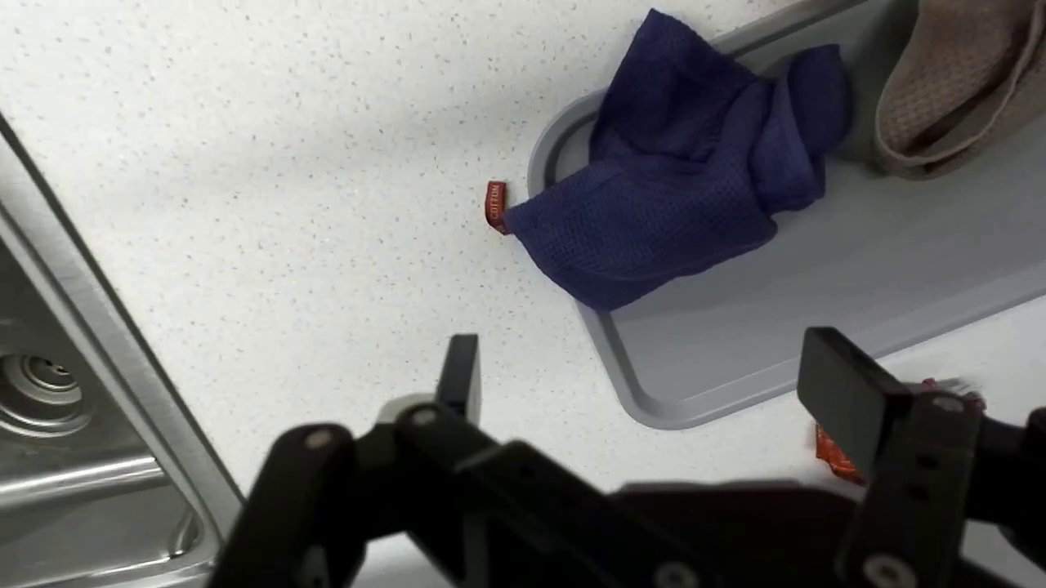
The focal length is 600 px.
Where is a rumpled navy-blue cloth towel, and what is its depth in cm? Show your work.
Location: (662, 212)
Opposite edges: (610, 86), (772, 236)
Size in the image = sqrt((772 - 610)^2 + (236 - 86)^2) = 221 px
Real size: about 13.2 cm
Distance from the camera = focal length * real size / size in the image = 600 * 13.2 / 221 = 35.8 cm
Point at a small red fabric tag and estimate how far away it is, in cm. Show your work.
Location: (495, 207)
Opposite edges: (493, 180), (499, 233)
Size in the image = sqrt((499 - 493)^2 + (233 - 180)^2) = 53 px
Real size: about 3.8 cm
Distance from the camera = focal length * real size / size in the image = 600 * 3.8 / 53 = 43.0 cm
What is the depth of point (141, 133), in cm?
36.4
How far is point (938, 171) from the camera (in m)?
0.372
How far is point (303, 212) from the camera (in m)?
0.400
